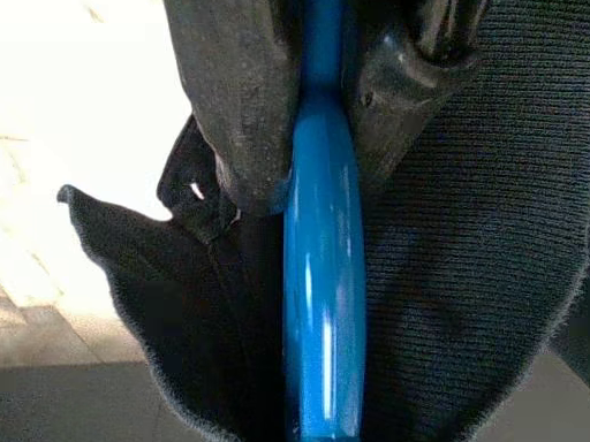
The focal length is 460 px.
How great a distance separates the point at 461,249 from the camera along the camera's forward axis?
92 mm

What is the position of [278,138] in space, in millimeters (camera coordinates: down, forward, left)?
(-12, 65, 2)

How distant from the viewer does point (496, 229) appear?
0.091 m

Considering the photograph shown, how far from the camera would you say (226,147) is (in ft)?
0.224

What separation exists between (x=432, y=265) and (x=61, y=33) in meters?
0.819

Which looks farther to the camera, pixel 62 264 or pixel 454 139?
pixel 62 264

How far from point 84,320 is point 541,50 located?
1268 mm

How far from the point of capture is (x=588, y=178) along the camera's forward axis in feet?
0.289

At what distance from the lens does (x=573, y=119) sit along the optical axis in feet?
0.288

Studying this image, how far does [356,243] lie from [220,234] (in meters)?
0.056

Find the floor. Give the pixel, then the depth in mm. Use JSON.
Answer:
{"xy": [29, 88], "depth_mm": 798}

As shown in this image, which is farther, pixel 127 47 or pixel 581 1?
pixel 127 47

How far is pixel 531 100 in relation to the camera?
0.293 ft

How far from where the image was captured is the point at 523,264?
0.291 ft

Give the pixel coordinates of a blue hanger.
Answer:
[322,330]

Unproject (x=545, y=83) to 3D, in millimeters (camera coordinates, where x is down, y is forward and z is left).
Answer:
(-26, 88, -48)

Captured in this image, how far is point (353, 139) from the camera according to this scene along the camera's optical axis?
0.066 meters

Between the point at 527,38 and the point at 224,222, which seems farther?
the point at 224,222
